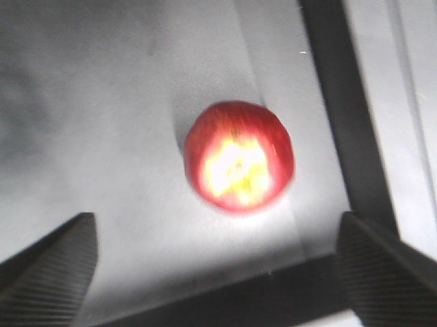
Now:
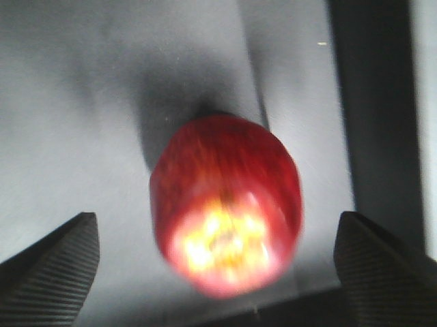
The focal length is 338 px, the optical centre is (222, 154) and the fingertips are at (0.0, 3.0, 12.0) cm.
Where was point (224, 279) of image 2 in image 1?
[238, 200]
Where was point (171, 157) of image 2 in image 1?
[198, 123]
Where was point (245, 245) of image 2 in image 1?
[250, 171]
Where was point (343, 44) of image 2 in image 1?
[317, 51]
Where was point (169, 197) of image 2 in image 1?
[199, 142]
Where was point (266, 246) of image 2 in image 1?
[265, 172]
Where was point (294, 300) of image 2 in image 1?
[301, 263]
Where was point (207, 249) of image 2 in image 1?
[225, 175]
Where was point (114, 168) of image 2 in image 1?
[154, 151]
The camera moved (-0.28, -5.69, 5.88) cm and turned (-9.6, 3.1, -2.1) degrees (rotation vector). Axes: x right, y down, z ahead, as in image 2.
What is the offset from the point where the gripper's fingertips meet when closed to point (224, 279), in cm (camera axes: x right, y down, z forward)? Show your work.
Same point in image 1: (238, 200)
Lens distortion: small
Without the rotation = (238, 200) rotated by (9.6, -3.1, 2.1) degrees = (219, 143)
Parallax in y = 143 - 279 = -136 px
Pixels from centre = 143 - 154 = -11 px
Depth = (focal length · move down - pixels from centre · move ahead) / parallax = (338 · (-5.69) - (-11) · 5.88) / (-136) = (-1923.22 - (-64.68)) / (-136) = -1858.54 / (-136) = 13.7 cm
Right of the camera = (x - centre x) · depth / focal length = (224 - 222) · 13.7 / 338 = 0.1 cm
Down from the camera = (y - centre y) · depth / focal length = (279 - 154) · 13.7 / 338 = 5.1 cm
From the fingertips = (right, down, depth) - fingertips = (0.1, 5.1, 13.7) - (0.0, 3.0, 12.0) = (0.1, 2.1, 1.7) cm
Between the fingers? no
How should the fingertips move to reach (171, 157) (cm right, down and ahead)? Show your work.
Same point in image 1: (198, 123)
Lens distortion: small
Without the rotation = (198, 123) rotated by (9.6, -3.1, 2.1) degrees = (181, 63)
Parallax in y = 63 - 157 = -94 px
Pixels from centre = 63 - 154 = -91 px
Depth = (focal length · move down - pixels from centre · move ahead) / parallax = (338 · (-5.69) - (-91) · 5.88) / (-94) = (-1923.22 - (-535.08)) / (-94) = -1388.14 / (-94) = 14.8 cm
Right of the camera = (x - centre x) · depth / focal length = (171 - 222) · 14.8 / 338 = -2.2 cm
Down from the camera = (y - centre y) · depth / focal length = (157 - 154) · 14.8 / 338 = 0.1 cm
From the fingertips = (right, down, depth) - fingertips = (-2.2, 0.1, 14.8) - (0.0, 3.0, 12.0) = (-2.2, -2.9, 2.8) cm
Between the fingers? no
